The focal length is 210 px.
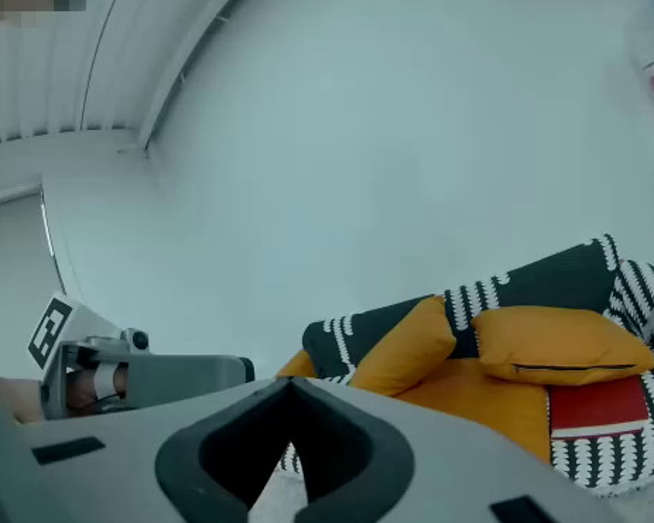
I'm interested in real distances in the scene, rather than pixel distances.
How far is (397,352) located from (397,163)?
737 millimetres

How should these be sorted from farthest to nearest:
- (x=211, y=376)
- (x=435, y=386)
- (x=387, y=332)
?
(x=387, y=332) → (x=435, y=386) → (x=211, y=376)

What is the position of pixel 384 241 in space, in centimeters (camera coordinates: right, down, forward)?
(26.3, -9.3, 97.4)

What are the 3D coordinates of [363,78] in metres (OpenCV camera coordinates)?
(0.198, -0.835, 0.828)

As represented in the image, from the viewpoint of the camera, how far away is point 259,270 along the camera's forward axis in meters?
1.35

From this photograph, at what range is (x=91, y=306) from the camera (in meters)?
0.90

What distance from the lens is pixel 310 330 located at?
1.24 meters

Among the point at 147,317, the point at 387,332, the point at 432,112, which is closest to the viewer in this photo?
the point at 432,112

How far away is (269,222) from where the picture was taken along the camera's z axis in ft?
4.05

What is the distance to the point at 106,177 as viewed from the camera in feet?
3.88

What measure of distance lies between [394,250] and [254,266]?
0.88 meters

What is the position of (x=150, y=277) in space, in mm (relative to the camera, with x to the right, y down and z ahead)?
(-1349, 115, 1301)

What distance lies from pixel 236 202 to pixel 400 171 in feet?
3.31

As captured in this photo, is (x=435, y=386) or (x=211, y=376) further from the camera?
(x=435, y=386)

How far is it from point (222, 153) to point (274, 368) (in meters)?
1.62

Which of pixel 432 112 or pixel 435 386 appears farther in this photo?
pixel 432 112

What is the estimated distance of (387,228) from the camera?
956mm

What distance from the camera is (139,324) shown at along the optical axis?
1126 mm

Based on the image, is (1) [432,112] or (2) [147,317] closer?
(1) [432,112]

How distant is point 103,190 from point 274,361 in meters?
2.01

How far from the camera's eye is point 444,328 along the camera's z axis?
57.8cm

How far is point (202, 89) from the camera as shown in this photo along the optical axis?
1.22m

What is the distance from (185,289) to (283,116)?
4.794 ft
